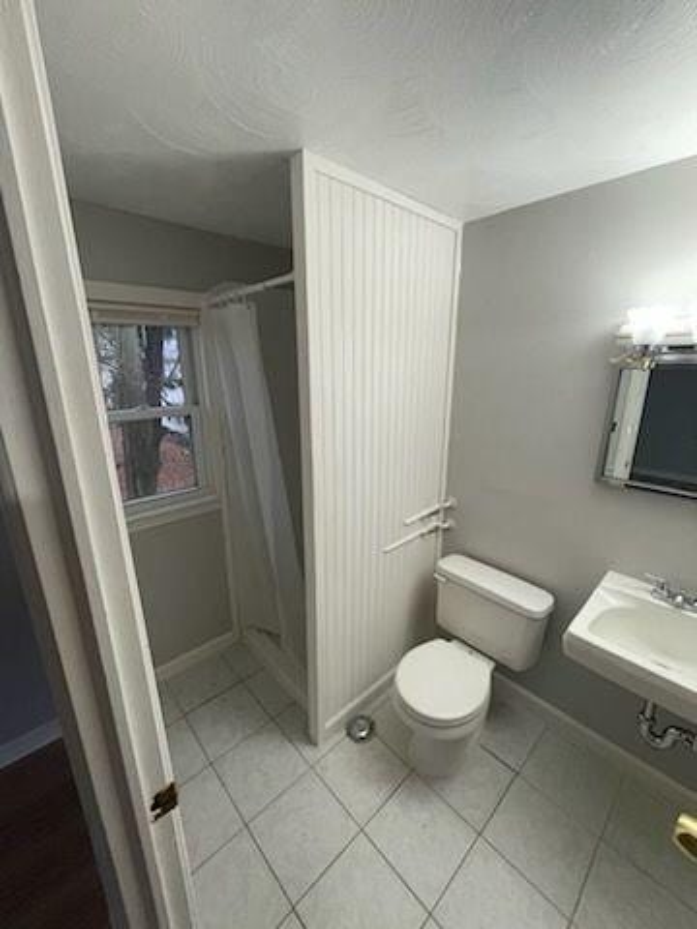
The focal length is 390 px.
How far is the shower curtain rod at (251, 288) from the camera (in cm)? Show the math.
Edge pixels: (205, 301), (294, 279)
True size ≈ 39.7 cm
Apparent size = √((294 - 205)² + (301 - 279)²) = 92 px
Depth = focal length · true size / apparent size = 390 · 39.7 / 92 = 168.3 cm
